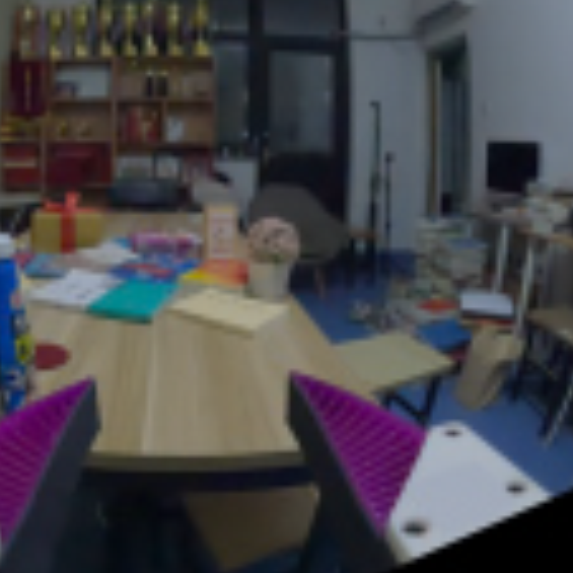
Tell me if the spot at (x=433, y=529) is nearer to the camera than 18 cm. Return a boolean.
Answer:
true
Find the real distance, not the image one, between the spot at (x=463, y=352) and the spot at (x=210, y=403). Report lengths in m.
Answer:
My estimate is 1.792 m.
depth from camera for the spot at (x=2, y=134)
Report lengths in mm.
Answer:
Estimated at 2799 mm.
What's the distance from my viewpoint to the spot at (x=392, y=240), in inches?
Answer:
Roughly 166.3 in from the viewpoint.
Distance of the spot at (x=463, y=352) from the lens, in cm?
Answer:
Depth: 206.6 cm.
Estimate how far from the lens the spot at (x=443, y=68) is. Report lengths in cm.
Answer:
Close to 365.6 cm.
